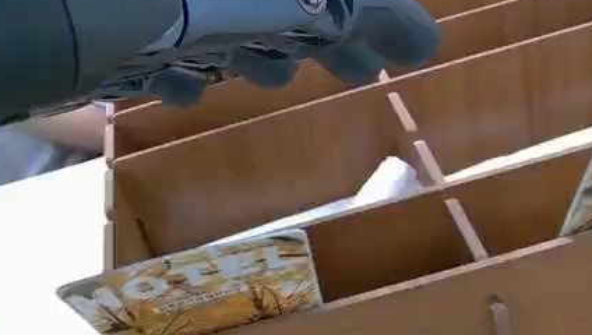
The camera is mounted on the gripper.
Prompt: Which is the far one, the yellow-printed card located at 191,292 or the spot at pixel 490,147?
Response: I'd go with the spot at pixel 490,147.

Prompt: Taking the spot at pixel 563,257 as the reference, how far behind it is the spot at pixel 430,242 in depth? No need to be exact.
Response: Around 21 mm deeper.

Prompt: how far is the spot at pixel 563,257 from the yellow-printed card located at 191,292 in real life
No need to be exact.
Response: About 80 mm apart.

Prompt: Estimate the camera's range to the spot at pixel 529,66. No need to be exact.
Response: 187 mm or so.

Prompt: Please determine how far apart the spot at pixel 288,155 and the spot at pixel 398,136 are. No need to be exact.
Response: Somewhere around 34 mm.

